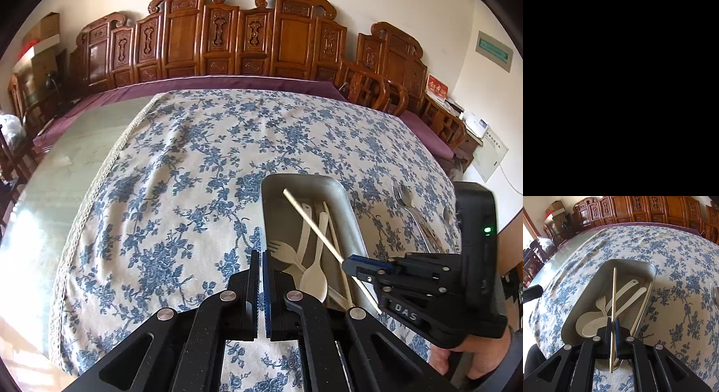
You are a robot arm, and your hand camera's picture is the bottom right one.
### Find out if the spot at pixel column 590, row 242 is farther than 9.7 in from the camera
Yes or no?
yes

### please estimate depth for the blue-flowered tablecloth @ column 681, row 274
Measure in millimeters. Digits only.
211

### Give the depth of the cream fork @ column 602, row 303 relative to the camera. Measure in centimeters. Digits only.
18.9

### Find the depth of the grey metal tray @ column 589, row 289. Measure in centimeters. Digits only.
18.7

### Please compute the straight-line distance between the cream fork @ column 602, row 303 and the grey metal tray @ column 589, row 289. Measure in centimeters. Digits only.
4.0

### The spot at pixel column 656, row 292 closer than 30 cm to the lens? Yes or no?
yes

